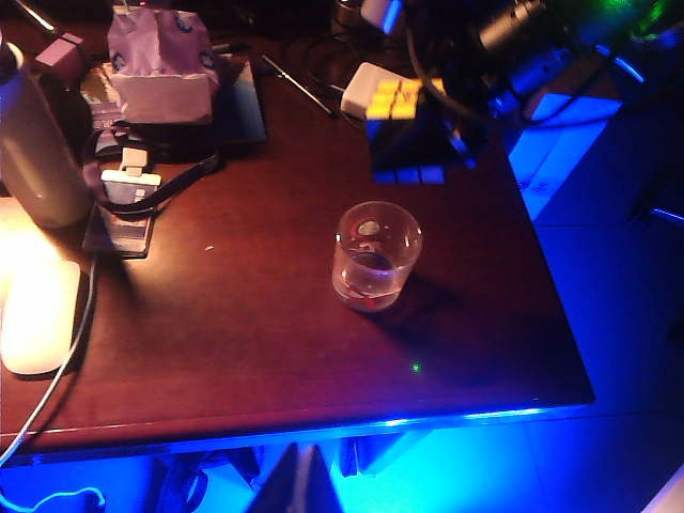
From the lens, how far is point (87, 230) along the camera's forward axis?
50.5 cm

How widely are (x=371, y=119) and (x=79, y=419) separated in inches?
13.79

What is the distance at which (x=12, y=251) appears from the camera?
0.49 meters

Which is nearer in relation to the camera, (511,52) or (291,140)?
(511,52)

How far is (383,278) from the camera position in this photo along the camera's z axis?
1.441ft

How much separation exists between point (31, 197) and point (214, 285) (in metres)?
0.19

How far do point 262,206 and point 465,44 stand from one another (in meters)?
0.30

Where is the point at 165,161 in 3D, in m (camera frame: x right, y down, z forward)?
(-0.217, -0.112, 0.568)

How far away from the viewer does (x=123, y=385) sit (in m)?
0.44

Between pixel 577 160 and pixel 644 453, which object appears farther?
pixel 644 453

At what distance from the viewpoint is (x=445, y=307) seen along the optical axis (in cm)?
51.5

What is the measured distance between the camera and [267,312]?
0.49 meters

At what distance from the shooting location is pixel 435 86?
33.9cm

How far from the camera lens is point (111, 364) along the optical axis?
44.5 centimetres

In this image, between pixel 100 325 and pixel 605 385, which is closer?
pixel 100 325

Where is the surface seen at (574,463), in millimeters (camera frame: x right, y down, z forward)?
(567, 523, 1239)

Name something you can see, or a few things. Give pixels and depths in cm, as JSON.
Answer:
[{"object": "cube", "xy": [406, 134], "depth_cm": 33.7}]

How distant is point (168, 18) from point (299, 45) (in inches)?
7.72
